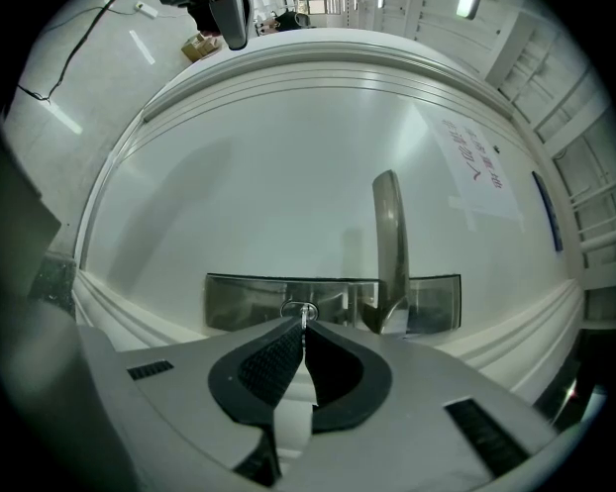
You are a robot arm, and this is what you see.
Question: Check: the surface at (251, 310) nearer than 4 in to camera? Write 1 for yes and 0 for no.
Answer: 0

Question: For this image, is the surface at (342, 128) less than 6 in away from the camera? Write 1 for yes and 0 for no.
Answer: 0

Question: What's the depth of the surface at (286, 189) in this frame in inches? Round it.
Answer: ~8 in

Question: What's the range from the camera to the surface at (251, 145) in inches? Round it.
Answer: ~9 in

Question: Find the depth of the surface at (231, 269). (in inches) Round it.
Answer: ~7 in

Question: What is the direct line distance between the surface at (342, 128) and the surface at (205, 122) in inches? Round it.
Answer: ~14 in

